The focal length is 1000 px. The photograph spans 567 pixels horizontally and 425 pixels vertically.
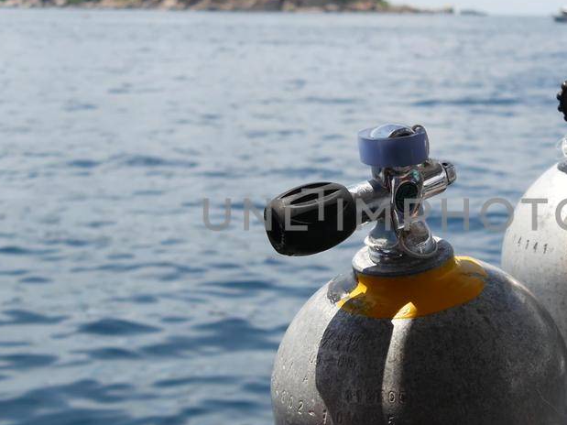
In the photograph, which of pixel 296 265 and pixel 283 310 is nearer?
pixel 283 310

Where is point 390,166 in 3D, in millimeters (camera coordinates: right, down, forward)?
(150, -65, 1387)

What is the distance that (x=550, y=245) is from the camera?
1747 mm

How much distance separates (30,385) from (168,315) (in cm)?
183

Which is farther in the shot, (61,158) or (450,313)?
(61,158)

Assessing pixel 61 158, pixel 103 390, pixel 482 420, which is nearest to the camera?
pixel 482 420

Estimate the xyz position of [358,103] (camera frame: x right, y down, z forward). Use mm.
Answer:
(2196, -3159, 28900)

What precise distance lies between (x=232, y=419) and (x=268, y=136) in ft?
49.1

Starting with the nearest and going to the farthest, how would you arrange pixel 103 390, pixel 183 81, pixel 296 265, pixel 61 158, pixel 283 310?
pixel 103 390 < pixel 283 310 < pixel 296 265 < pixel 61 158 < pixel 183 81

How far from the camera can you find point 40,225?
12.9 m

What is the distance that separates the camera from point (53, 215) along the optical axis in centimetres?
1348

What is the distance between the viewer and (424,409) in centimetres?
125

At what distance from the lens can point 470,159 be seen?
1805cm

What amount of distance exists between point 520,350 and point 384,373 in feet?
0.63

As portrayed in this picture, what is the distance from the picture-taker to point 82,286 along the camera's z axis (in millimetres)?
10033

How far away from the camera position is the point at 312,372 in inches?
52.2

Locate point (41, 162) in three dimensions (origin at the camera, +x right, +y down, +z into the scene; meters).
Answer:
(-4.15, -0.87, 17.97)

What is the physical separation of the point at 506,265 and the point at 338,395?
0.69 meters

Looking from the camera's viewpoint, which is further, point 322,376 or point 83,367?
point 83,367

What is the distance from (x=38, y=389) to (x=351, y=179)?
27.2 feet

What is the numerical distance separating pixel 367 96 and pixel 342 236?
30.6m

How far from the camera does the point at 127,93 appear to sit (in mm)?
31554

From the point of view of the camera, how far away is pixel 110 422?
6.68 metres
